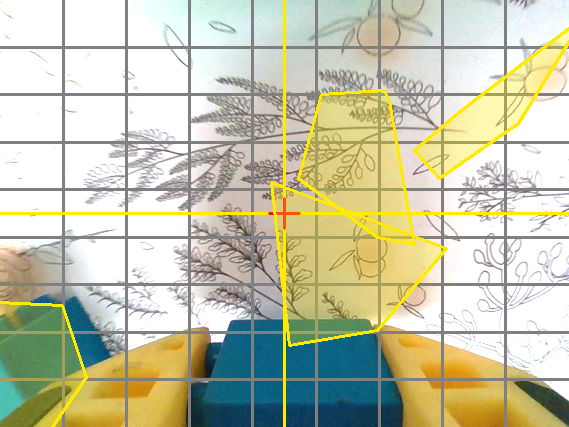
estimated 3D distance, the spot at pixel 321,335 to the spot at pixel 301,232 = 0.03 m
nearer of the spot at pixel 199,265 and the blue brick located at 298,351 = the blue brick located at 298,351
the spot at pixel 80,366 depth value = 0.10 m
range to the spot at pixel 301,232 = 0.10 m
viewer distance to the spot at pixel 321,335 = 0.09 m
